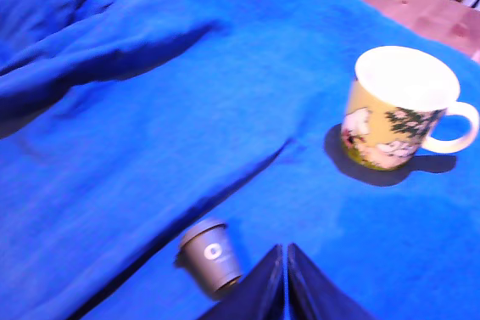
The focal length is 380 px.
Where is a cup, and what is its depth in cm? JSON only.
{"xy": [406, 89], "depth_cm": 33.4}
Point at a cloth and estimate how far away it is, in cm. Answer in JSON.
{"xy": [193, 82], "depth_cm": 38.9}
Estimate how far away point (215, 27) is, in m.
0.436
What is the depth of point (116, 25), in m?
0.376
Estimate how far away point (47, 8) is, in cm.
39.3
